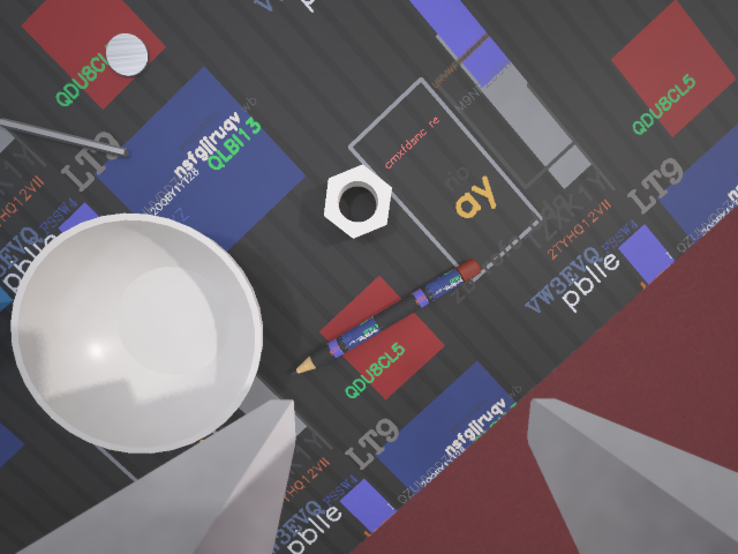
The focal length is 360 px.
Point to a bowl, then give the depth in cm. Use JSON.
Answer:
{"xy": [136, 332], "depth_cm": 19.8}

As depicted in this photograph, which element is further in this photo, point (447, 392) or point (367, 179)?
point (447, 392)

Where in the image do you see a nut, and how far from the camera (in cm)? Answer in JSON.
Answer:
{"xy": [358, 180], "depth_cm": 18.2}

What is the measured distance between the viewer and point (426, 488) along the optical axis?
3.001 ft

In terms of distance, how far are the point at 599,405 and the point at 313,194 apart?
1.00 metres

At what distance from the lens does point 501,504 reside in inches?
36.48

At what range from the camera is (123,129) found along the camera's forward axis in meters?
0.19

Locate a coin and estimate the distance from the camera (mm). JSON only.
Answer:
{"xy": [127, 54], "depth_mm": 187}

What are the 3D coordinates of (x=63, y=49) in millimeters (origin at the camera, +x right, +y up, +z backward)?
(-157, 117, -187)

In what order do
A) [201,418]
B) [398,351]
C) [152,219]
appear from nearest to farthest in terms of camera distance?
1. [152,219]
2. [201,418]
3. [398,351]

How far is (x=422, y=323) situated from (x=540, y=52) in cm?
16.0

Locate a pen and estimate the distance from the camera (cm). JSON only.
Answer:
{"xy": [390, 315], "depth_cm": 19.7}

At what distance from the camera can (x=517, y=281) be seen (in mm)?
208

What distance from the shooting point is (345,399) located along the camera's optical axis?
0.690 feet

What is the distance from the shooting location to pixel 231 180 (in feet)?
0.65

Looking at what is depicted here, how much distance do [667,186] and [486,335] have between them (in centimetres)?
13.2

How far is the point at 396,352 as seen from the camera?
209 mm

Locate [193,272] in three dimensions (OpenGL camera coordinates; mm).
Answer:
(-95, 2, -196)

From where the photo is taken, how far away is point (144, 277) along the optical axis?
0.20m

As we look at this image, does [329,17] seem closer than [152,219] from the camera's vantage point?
No

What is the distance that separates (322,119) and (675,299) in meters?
1.05
